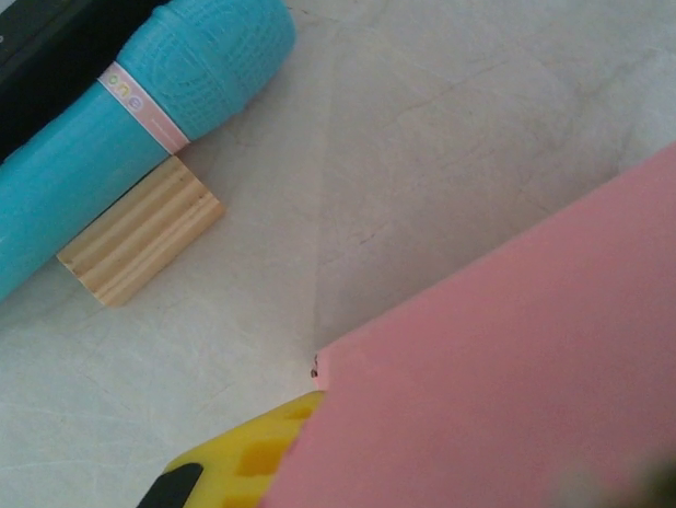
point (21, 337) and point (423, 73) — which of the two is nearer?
point (21, 337)

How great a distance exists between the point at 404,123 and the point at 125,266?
0.14 metres

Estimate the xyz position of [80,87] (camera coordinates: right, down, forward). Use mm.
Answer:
(-95, -62, 156)

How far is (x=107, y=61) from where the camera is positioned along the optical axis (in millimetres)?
159

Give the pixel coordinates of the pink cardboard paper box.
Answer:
[514,373]

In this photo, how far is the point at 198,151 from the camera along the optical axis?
0.614 ft

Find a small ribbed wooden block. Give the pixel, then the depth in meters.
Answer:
(137, 247), 0.166 meters

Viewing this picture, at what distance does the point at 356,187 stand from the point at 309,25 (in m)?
0.08

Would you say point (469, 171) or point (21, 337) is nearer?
point (21, 337)

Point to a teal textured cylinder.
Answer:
(154, 112)

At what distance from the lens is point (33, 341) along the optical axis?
171 mm

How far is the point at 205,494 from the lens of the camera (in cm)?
5.6

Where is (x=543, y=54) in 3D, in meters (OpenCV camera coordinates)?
(0.104, -0.102, 0.218)

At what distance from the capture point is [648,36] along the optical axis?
0.23m

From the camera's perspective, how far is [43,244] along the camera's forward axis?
0.498 ft

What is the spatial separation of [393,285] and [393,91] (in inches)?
3.60

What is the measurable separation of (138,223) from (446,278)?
13.5 centimetres

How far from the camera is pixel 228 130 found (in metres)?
0.19

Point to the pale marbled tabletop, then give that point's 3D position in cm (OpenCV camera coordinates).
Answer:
[449, 122], at (5.3, -6.3, 20.7)

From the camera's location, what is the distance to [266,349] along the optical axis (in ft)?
0.61

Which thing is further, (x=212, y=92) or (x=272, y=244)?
(x=272, y=244)
